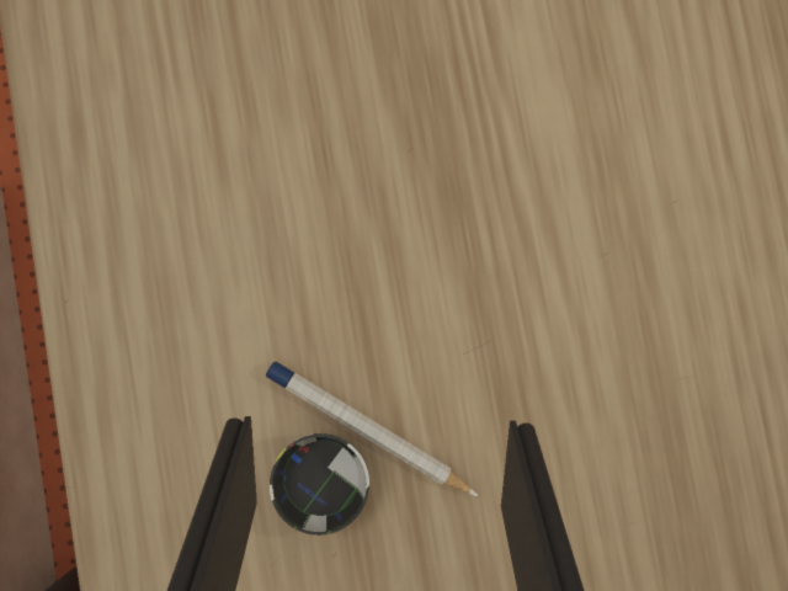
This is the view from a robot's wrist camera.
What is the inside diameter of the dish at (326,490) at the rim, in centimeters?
4.9
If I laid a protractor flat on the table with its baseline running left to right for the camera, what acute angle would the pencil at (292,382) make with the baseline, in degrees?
31
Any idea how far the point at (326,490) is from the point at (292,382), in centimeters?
6.3
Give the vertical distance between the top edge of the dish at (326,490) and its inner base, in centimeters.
1.9
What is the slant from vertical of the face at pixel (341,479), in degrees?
90
